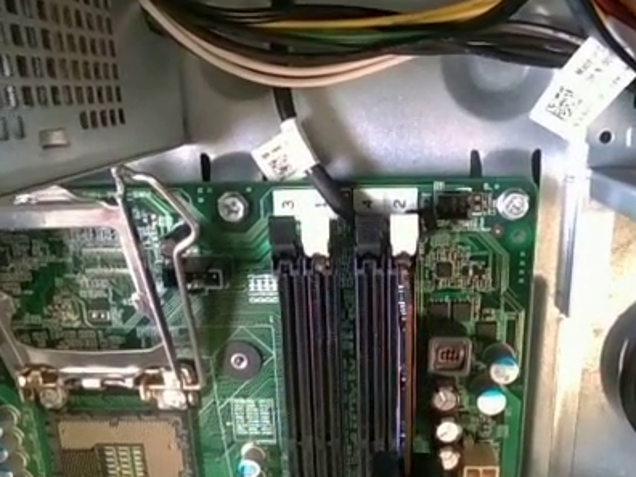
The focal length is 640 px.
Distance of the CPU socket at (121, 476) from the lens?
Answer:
19.0 centimeters or so.
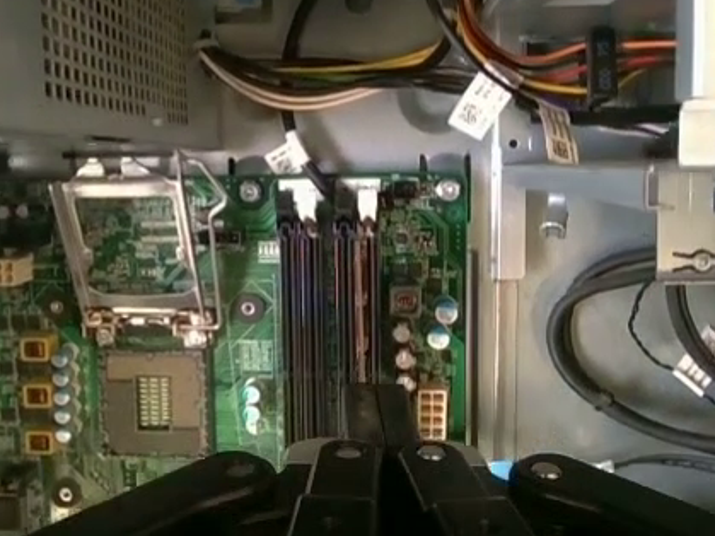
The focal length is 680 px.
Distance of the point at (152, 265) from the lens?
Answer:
25.2 centimeters or so.
